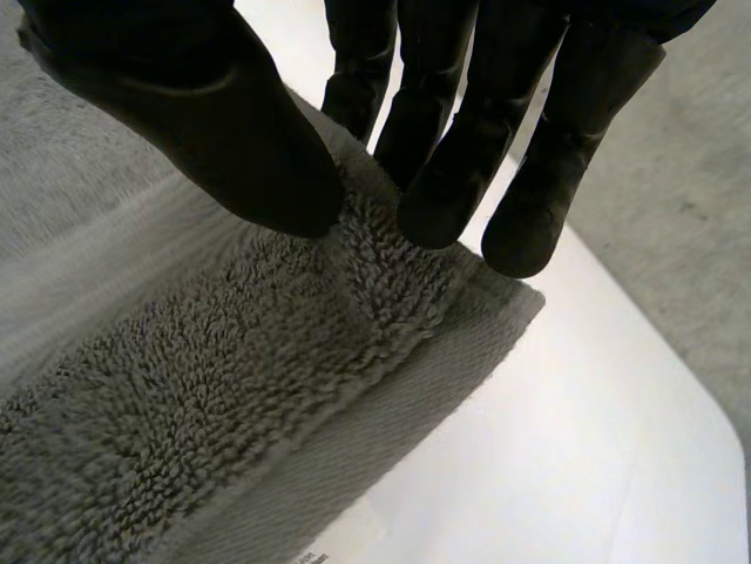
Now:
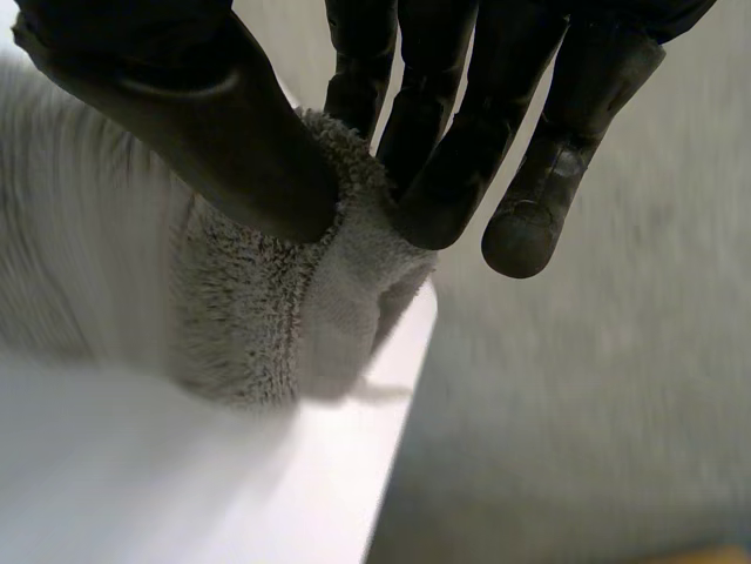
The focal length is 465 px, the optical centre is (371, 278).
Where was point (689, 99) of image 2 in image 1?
out of view
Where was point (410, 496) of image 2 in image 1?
out of view
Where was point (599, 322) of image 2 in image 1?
out of view
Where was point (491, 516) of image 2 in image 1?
out of view
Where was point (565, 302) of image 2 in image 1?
out of view
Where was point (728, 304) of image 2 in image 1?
out of view
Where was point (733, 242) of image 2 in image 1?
out of view
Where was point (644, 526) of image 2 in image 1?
out of view
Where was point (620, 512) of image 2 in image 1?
out of view
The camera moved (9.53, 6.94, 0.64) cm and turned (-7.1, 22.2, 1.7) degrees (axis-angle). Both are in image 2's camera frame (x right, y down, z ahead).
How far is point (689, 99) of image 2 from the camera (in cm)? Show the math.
In image 1: out of view, so can't triangulate
Depth by eye ≈ 47.5 cm
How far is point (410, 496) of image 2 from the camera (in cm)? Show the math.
In image 1: out of view, so can't triangulate
Depth by eye ≈ 84.0 cm
